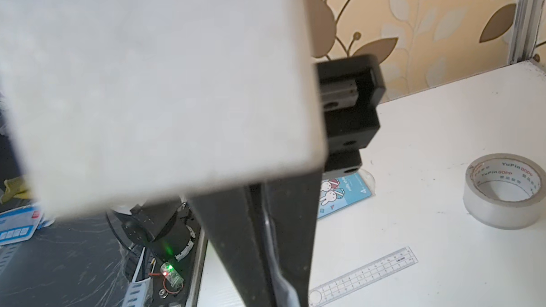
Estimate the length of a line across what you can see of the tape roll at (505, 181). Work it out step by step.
Actual span: about 10.1 cm
Opposite edges: (503, 228), (510, 154)
Span in the image = sqrt((510 - 503)^2 + (228 - 154)^2) = 74 px
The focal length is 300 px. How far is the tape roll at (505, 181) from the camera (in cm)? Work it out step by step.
Distance = focal length * actual span / span in the image = 300 * 10.1 / 74 = 40.9 cm
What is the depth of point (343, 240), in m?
0.47
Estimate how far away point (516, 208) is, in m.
0.39
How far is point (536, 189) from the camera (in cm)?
39.9
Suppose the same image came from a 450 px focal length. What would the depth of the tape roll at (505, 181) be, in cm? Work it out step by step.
Distance = focal length * actual span / span in the image = 450 * 10.1 / 74 = 61.4 cm
